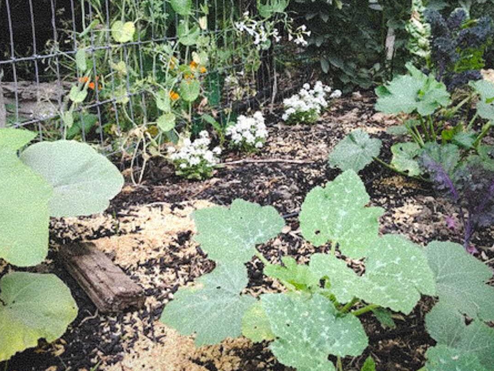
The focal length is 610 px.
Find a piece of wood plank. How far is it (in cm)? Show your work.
Location: (101, 277)
Edges: (63, 245), (140, 306)
Apparent size = √((140 - 63)² + (306 - 245)²) = 98 px
True size ≈ 21.9 cm
Distance from the camera = focal length · true size / apparent size = 610 · 21.9 / 98 = 136.3 cm
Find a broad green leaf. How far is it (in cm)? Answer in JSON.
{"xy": [16, 315], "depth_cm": 116.3}
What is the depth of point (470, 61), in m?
1.82
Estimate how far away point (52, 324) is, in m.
1.17
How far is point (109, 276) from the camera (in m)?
1.37
